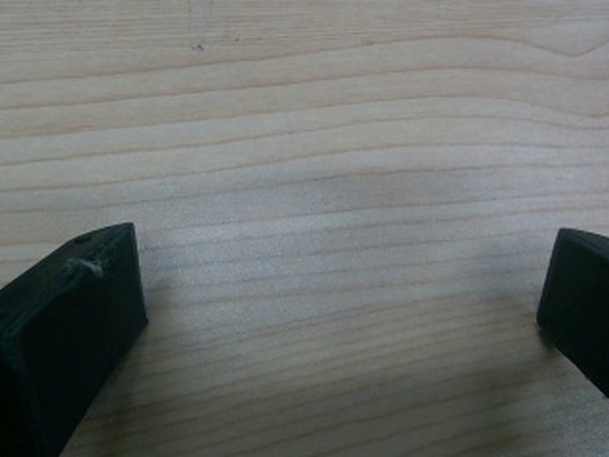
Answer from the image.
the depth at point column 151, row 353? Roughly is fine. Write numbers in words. nine centimetres
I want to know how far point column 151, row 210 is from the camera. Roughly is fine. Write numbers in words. eleven centimetres
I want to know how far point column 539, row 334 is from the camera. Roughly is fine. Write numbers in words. ten centimetres
